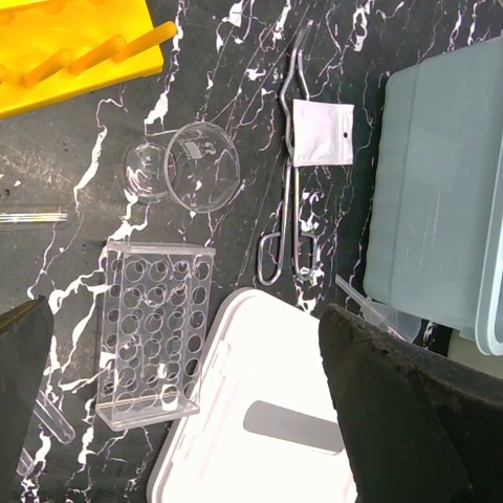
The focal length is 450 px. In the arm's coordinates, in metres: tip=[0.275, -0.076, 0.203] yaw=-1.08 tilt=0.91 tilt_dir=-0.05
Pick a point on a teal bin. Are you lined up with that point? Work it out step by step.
Teal bin: at (498, 117)
Spot straight below the gripper: (29, 251)
Error right in the image ≈ 0.345 m
Error up in the image ≈ 0.102 m
Image right, in the arm's axes = (cos(yaw), sin(yaw)) = (cos(-1.08), sin(-1.08)) = (0.471, -0.882)
Image up, in the arm's axes = (-sin(yaw), cos(yaw)) = (0.882, 0.471)
Move = error right × image right + error up × image up = 0.345 × (0.471, -0.882) + 0.102 × (0.882, 0.471) = (0.252, -0.256) m
Goal = tip + move = (0.275, -0.076) + (0.252, -0.256) = (0.527, -0.332) m
Distance to move = √(0.252² + (-0.256)²) = 0.359 m
Lined up (within 0.02 m)? 0.359 ≥ 0.02, so no
